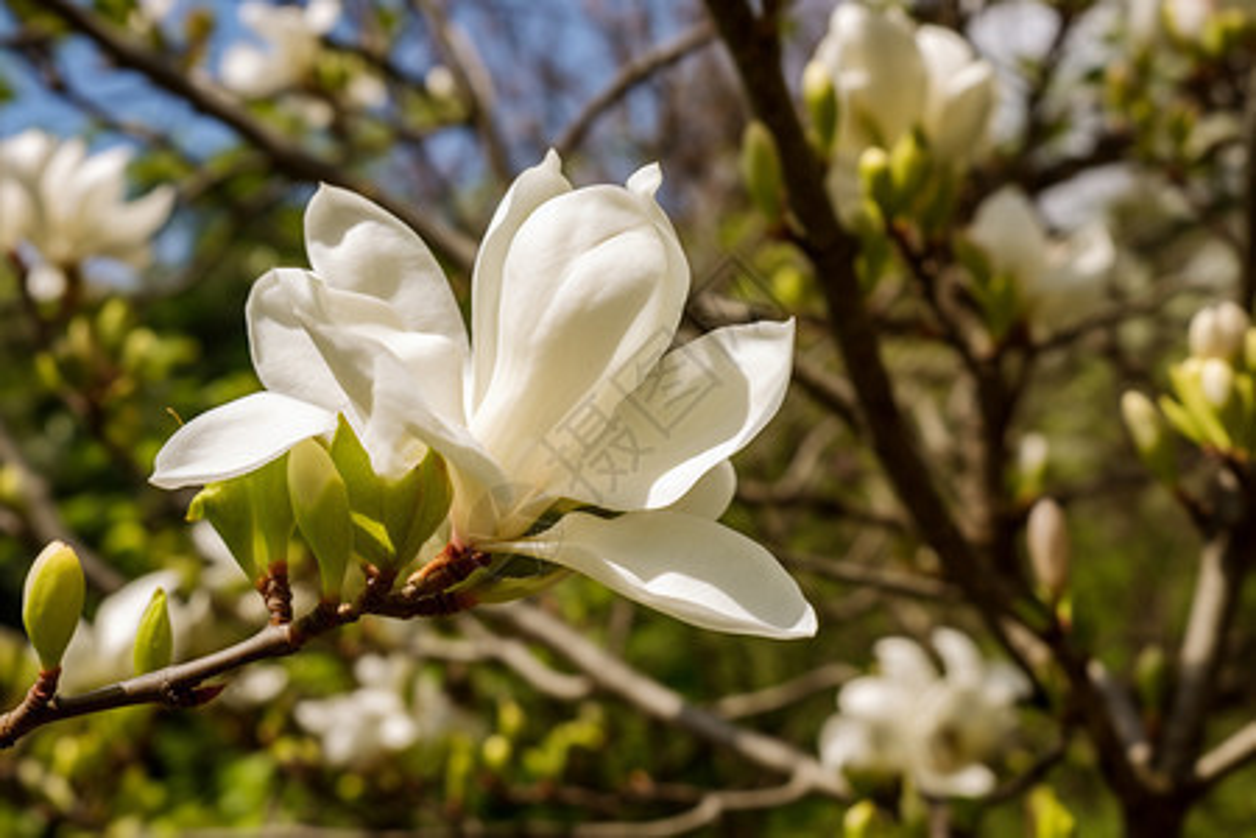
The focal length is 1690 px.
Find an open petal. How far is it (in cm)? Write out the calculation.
Position in the image: (679, 571)
Endpoints: (489, 546), (813, 613)
Size in pixels = √((813 − 489)² + (613 − 546)²) = 331 px
Physical size ≈ 6.8 cm
Depth = focal length × physical size ÷ size in pixels = 1690 × 6.8 ÷ 331 = 34.7 cm
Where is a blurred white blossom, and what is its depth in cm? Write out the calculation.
Position in the image: (925, 716)
Endpoints: (821, 741), (1025, 691)
Size in pixels = √((1025 − 821)² + (741 − 691)²) = 210 px
Physical size ≈ 10.1 cm
Depth = focal length × physical size ÷ size in pixels = 1690 × 10.1 ÷ 210 = 81.3 cm
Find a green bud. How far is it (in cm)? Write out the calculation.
Position in the image: (322, 512)
Endpoints: (305, 439), (339, 599)
Size in pixels = √((339 − 305)² + (599 − 439)²) = 164 px
Physical size ≈ 3.5 cm
Depth = focal length × physical size ÷ size in pixels = 1690 × 3.5 ÷ 164 = 36.1 cm
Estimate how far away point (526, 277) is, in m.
0.361
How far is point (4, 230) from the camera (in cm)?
81.3
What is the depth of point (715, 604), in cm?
33.8
